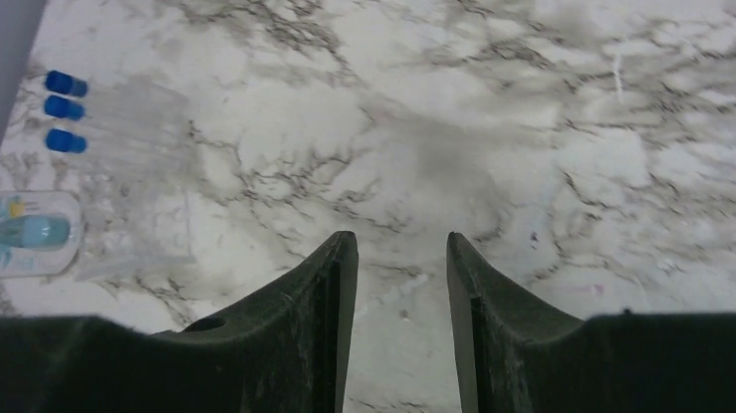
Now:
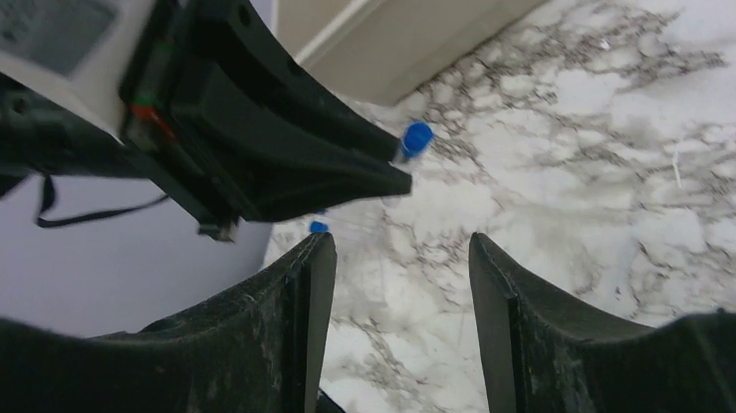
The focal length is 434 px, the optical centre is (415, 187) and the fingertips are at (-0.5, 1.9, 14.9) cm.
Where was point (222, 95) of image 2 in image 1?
out of view
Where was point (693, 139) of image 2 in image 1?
[641, 39]
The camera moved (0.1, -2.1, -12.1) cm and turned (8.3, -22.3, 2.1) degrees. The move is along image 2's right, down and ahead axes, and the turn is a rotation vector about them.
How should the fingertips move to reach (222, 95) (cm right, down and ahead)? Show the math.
Match in image 1: out of view, so can't triangulate
Estimated depth ≈ 14.8 cm
Right of the camera = (x − centre x) × depth / focal length = (222 − 415) × 14.8 / 434 = -6.6 cm
Down from the camera = (y − centre y) × depth / focal length = (95 − 187) × 14.8 / 434 = -3.1 cm
Offset = (right, down, depth) − fingertips = (-6.6, -3.1, 14.8) − (-0.5, 1.9, 14.9) = (-6.1, -5.0, -0.1) cm
Between the fingers? no
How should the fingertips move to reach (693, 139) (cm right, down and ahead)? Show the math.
Match in image 1: (641, 39)
Lens distortion: small
With the camera's turn undone = (641, 39) rotated by (-8.3, 22.3, -2.1) degrees = (900, 54)
Shift in x = 900 − 693 = 207 px
Pixels from centre = 900 − 415 = 485 px
Depth = (focal length × move right − pixels from centre × move ahead) / shift = (434 × 0.1 − 485 × (-12.1)) / 207 = (43.4 − (-5868.5)) / 207 = 5911.9 / 207 = 28.6 cm
Right of the camera ≈ 18.6 cm
Down from the camera ≈ -3.2 cm
Offset = (right, down, depth) − fingertips = (18.6, -3.2, 28.6) − (-0.5, 1.9, 14.9) = (19.1, -5.1, 13.7) cm
Between the fingers? no
